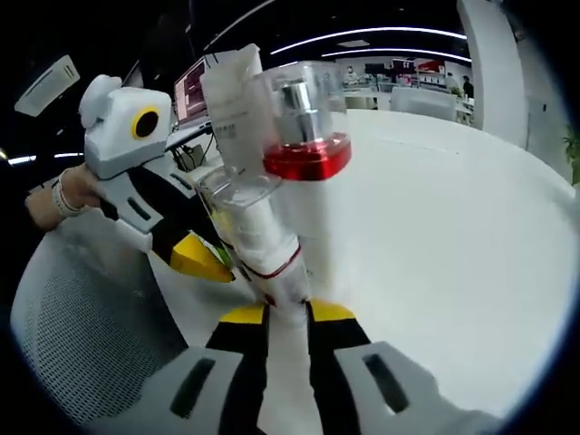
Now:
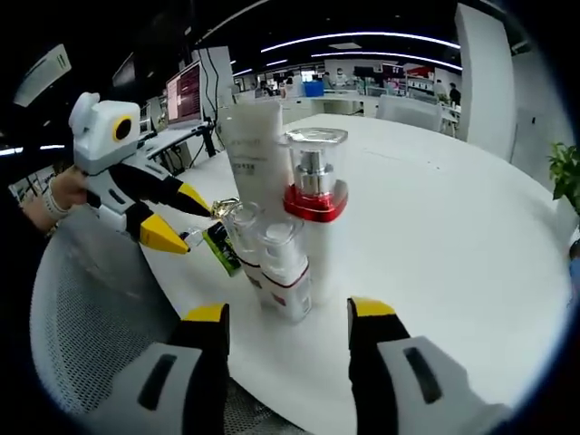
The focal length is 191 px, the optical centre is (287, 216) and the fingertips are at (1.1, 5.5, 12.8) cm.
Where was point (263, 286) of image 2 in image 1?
[251, 279]
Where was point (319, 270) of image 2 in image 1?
[321, 259]
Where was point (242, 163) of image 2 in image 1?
[223, 125]
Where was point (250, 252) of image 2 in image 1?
[224, 229]
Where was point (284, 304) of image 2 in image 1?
[273, 304]
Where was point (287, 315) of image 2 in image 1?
[281, 318]
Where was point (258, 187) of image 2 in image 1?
[241, 150]
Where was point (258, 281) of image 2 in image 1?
[246, 272]
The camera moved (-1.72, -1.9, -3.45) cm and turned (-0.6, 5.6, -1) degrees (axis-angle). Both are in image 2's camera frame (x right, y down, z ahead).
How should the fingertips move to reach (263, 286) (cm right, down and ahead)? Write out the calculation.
Match in image 1: (251, 279)
Lens distortion: small
Without the rotation = (251, 279) rotated by (0.6, -5.6, 1) degrees = (230, 277)
Disparity in x = 230 - 263 = -33 px
Pixels from centre = 230 - 287 = -57 px
Depth = (focal length × move right - pixels from centre × move ahead) / disparity = (191 × (-1.72) - (-57) × (-3.45)) / (-33) = (-328.52 - 196.65) / (-33) = -525.17 / (-33) = 15.9 cm
Right of the camera ≈ -2.2 cm
Down from the camera ≈ 6.2 cm
From the fingertips = (right, down, depth) - fingertips = (-2.2, 6.2, 15.9) - (1.1, 5.5, 12.8) = (-3.3, 0.7, 3.1) cm
If I closed now, would that point be between the fingertips? no
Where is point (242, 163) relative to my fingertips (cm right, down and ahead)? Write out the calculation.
Match in image 1: (223, 125)
Lens distortion: too large to triangulate
Estimated depth ≈ 13.4 cm
Right of the camera ≈ -3.3 cm
Down from the camera ≈ -3.9 cm
From the fingertips = (right, down, depth) - fingertips = (-3.3, -3.9, 13.4) - (1.1, 5.5, 12.8) = (-4.4, -9.4, 0.6) cm
If I closed now, would that point be between the fingertips? no
